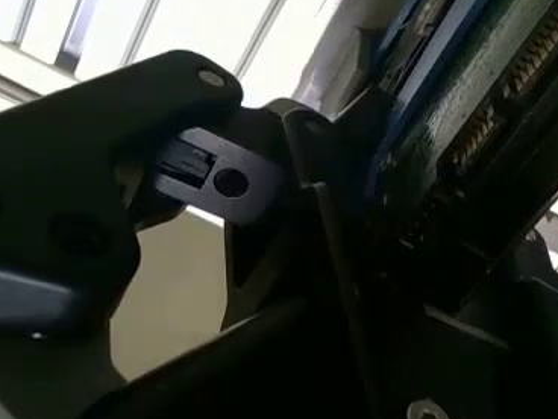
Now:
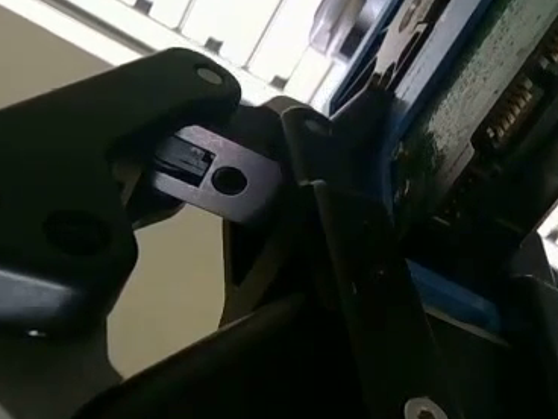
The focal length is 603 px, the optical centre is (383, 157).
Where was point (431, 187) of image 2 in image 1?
moved
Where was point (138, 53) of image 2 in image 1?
hidden
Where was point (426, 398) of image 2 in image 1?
on the gripper
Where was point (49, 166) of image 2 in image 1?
on the gripper
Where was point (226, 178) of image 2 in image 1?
on the gripper
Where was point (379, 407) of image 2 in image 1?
on the gripper
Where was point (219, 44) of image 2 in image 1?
hidden
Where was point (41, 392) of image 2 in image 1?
on the gripper
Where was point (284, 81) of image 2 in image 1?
hidden
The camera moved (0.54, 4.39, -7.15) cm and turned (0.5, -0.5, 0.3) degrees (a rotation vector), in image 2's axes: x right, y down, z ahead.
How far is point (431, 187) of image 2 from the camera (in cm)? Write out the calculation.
Same point in image 1: it moved, so can't triangulate
Depth ≈ 11.3 cm
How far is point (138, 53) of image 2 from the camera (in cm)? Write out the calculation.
Same point in image 1: hidden, so can't triangulate
Depth ≈ 32.8 cm
